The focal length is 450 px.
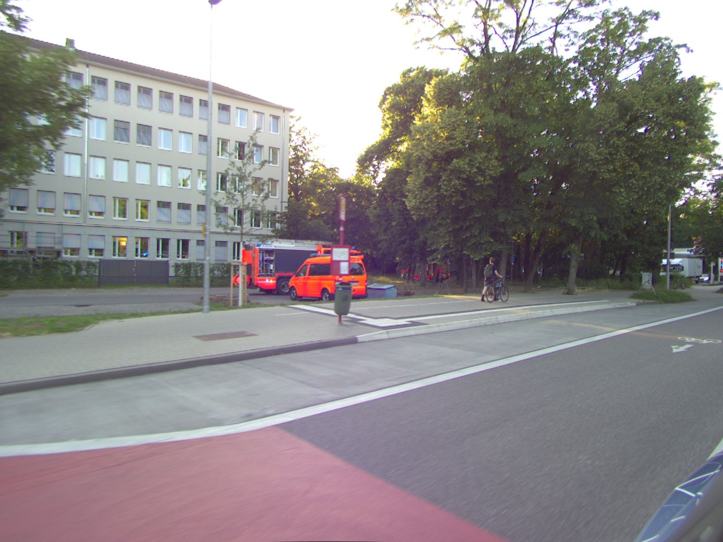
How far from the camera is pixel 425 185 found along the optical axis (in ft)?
82.9

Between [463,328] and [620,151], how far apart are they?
53.5ft

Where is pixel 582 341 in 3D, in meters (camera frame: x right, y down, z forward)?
(4.75, 1.45, 10.07)

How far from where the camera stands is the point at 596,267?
1691 inches

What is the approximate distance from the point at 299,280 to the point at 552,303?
11.3m

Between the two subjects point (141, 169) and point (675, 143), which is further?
point (141, 169)

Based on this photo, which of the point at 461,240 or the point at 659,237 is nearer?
the point at 461,240

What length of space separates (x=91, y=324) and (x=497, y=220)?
2140 centimetres

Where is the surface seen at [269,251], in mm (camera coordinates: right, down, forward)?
(-5425, -1101, 26034)

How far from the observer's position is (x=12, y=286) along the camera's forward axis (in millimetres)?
25682

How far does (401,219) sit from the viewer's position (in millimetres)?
36771

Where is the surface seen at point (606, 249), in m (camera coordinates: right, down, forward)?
(24.28, -2.10, 46.51)

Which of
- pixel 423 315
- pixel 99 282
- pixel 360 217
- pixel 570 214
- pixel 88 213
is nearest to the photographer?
pixel 423 315

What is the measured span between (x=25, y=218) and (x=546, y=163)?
121 ft

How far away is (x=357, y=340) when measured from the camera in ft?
32.0

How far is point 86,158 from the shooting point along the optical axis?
117 ft

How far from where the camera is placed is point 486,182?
23606 millimetres

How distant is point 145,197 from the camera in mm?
38332

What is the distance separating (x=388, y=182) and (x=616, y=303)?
19.8 metres

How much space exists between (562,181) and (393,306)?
20.5 metres

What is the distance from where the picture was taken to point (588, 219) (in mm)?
24969

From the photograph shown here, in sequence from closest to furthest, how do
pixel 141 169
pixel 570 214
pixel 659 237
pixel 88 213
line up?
1. pixel 570 214
2. pixel 88 213
3. pixel 659 237
4. pixel 141 169

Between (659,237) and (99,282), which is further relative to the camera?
(659,237)
